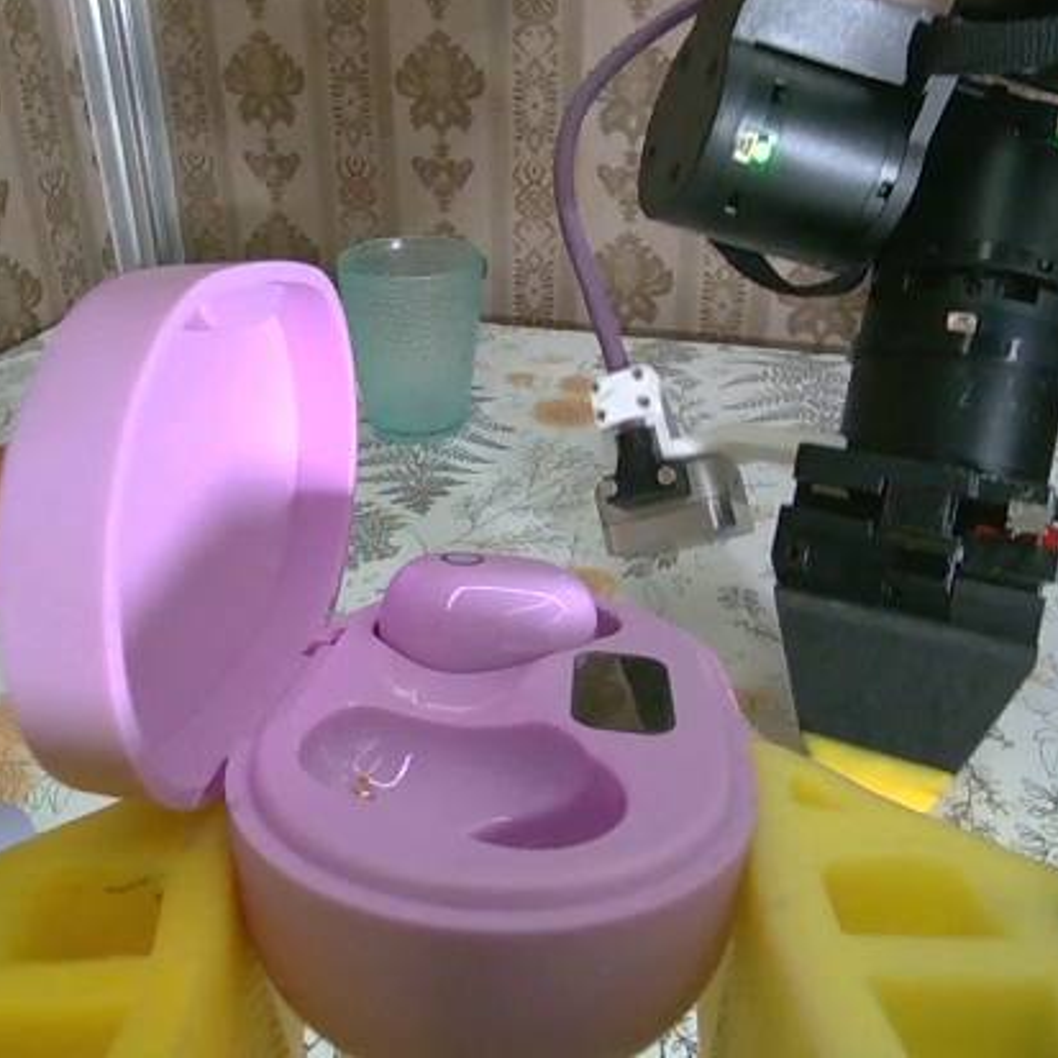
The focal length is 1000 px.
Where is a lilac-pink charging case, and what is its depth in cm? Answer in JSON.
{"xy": [480, 872], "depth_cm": 6.0}
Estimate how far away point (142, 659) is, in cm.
7.6
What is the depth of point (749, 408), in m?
0.586
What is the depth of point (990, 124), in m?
0.264
